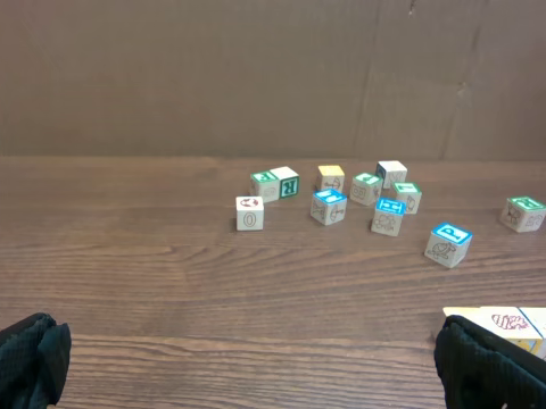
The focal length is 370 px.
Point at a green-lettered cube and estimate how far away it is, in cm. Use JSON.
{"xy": [524, 211], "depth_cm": 41.4}
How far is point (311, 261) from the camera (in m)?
0.383
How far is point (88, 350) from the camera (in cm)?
28.9
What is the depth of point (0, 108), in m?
0.620
